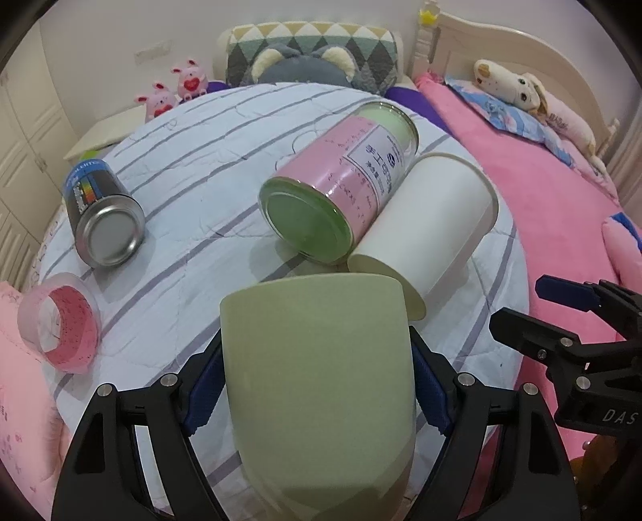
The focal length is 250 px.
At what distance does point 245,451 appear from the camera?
70mm

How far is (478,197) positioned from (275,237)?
136 millimetres

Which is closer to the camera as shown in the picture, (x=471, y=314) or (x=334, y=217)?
(x=334, y=217)

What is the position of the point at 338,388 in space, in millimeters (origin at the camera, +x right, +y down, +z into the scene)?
(7, 36, 65)

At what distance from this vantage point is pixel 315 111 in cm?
27.4

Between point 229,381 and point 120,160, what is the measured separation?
0.333 meters

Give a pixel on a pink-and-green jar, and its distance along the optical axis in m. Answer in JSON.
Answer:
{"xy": [341, 180], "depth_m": 0.120}

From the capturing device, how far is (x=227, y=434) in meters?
0.107

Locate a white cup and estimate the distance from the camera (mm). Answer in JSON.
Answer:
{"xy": [429, 225], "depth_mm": 110}

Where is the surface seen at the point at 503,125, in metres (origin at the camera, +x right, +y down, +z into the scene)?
(0.660, -0.482, 0.572)

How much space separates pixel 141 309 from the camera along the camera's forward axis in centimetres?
14.1

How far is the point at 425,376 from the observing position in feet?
0.253

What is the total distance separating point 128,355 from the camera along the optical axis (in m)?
0.123

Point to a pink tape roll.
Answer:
(60, 321)

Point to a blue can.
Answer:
[100,213]

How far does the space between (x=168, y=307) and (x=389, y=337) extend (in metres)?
0.140

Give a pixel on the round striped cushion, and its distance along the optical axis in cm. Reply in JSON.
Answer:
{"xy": [209, 168], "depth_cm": 21.5}

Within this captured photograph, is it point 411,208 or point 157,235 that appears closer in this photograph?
point 411,208

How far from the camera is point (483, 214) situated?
11.4cm

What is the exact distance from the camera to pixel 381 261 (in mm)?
107

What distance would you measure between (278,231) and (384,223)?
0.235ft

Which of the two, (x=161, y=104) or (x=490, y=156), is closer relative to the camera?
(x=161, y=104)

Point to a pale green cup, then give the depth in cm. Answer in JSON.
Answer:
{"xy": [321, 381], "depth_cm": 6.5}
